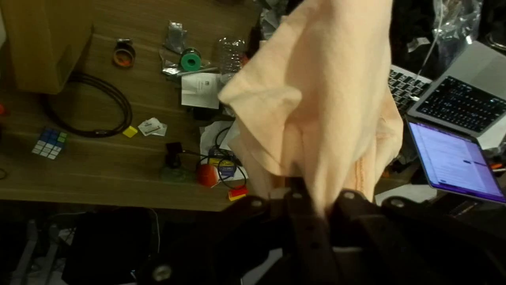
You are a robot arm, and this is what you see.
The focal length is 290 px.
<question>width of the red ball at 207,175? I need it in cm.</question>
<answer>7.2 centimeters.</answer>
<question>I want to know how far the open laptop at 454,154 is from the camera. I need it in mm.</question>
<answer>804 millimeters.</answer>
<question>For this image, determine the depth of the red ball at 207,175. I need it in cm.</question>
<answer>97.9 centimeters.</answer>
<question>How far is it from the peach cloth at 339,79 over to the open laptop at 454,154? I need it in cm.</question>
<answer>86.1 centimeters.</answer>
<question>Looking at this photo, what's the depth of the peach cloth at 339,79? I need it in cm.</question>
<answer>12.1 centimeters.</answer>
